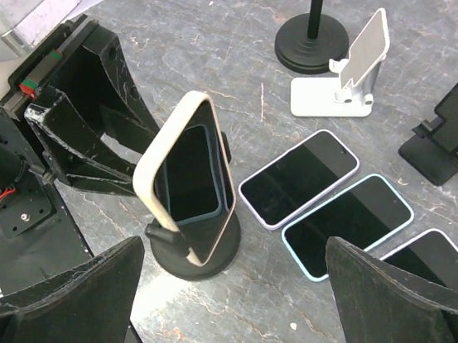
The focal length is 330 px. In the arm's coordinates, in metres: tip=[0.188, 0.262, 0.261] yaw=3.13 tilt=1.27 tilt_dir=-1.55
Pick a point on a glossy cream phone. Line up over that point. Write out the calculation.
Glossy cream phone: at (430, 255)
Spot straight below the gripper: (257, 300)
Gap right in the image: about 0.196 m
Gap up in the image: about 0.044 m
Image right, in the arm's axes = (cos(yaw), sin(yaw)) = (cos(3.13), sin(3.13)) = (-1.000, 0.012)
Image up, in the arm's axes = (-sin(yaw), cos(yaw)) = (-0.012, -1.000)
Move = gap right * image right + gap up * image up = 0.196 * (-1.000, 0.012) + 0.044 * (-0.012, -1.000) = (-0.197, -0.042) m
Target = tip + move = (0.188, 0.262) + (-0.197, -0.042) = (-0.009, 0.220) m
Length of the move = sqrt((-0.197)^2 + (-0.042)^2) = 0.201 m
Lined up already (within 0.02 m)? 0.201 >= 0.02, so no
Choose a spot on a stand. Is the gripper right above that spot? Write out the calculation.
Stand: at (311, 39)
Spot straight below the gripper: (257, 300)
Gap right in the image: about 0.093 m
Gap up in the image: about 0.372 m
Image right, in the arm's axes = (cos(yaw), sin(yaw)) = (cos(3.13), sin(3.13)) = (-1.000, 0.012)
Image up, in the arm's axes = (-sin(yaw), cos(yaw)) = (-0.012, -1.000)
Move = gap right * image right + gap up * image up = 0.093 * (-1.000, 0.012) + 0.372 * (-0.012, -1.000) = (-0.097, -0.371) m
Target = tip + move = (0.188, 0.262) + (-0.097, -0.371) = (0.091, -0.109) m
Length of the move = sqrt((-0.097)^2 + (-0.371)^2) = 0.383 m
Lined up (within 0.02 m)? 0.383 >= 0.02, so no
